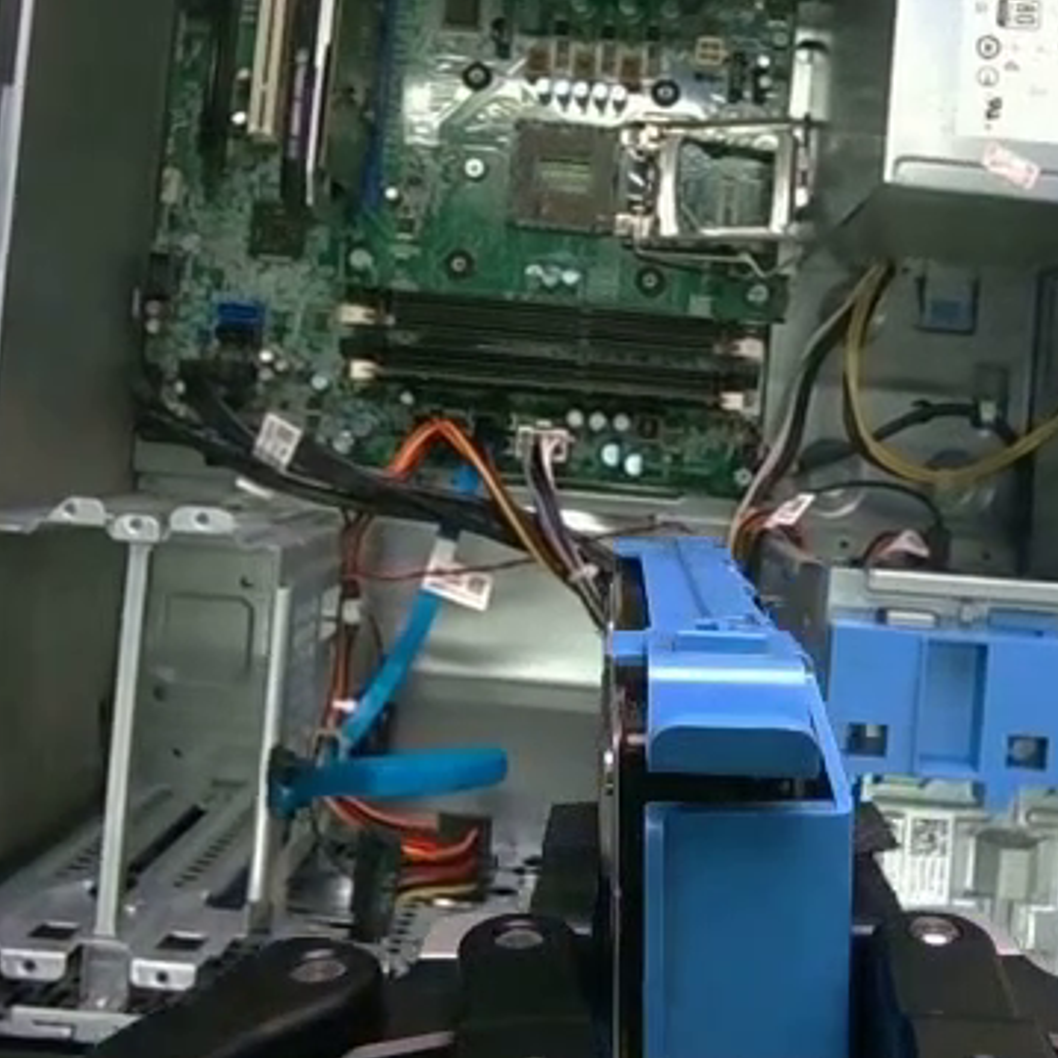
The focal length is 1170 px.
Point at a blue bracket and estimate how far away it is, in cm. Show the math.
Position in the image: (1006, 705)
Opposite edges: (981, 623), (981, 791)
Size in pixels = 791 - 623 = 168 px
Real size: about 4.4 cm
Depth = focal length * real size / size in pixels = 1170 * 4.4 / 168 = 30.6 cm
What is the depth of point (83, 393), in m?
0.39
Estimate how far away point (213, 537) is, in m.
0.32
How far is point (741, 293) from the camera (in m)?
0.46
